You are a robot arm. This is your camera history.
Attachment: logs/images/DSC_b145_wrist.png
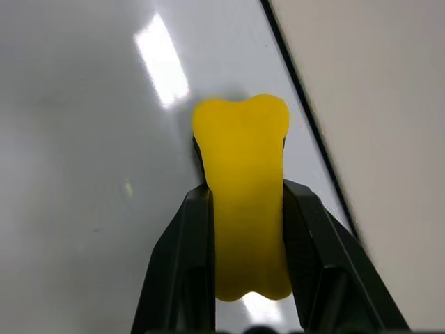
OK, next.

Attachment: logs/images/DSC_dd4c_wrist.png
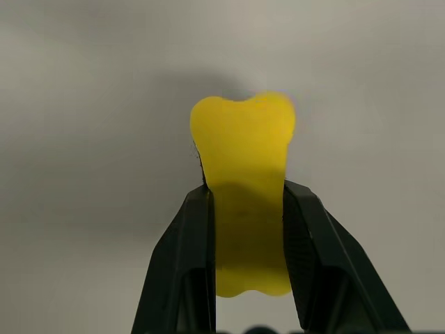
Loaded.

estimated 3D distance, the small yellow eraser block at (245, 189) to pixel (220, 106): 3 centimetres
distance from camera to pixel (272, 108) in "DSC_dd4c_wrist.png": 9 centimetres
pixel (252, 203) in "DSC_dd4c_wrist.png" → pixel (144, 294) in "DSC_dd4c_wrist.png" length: 4 centimetres
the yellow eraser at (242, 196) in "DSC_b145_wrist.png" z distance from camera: 9 centimetres
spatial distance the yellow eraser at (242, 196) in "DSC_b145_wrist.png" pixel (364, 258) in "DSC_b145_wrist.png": 4 centimetres
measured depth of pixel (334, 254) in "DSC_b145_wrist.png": 6 centimetres
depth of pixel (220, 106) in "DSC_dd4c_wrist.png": 9 centimetres
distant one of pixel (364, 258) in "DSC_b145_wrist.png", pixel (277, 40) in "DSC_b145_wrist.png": Pixel (277, 40) in "DSC_b145_wrist.png"
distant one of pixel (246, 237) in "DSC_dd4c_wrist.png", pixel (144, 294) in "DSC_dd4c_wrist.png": Pixel (246, 237) in "DSC_dd4c_wrist.png"
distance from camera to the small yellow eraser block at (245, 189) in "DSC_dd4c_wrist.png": 9 centimetres
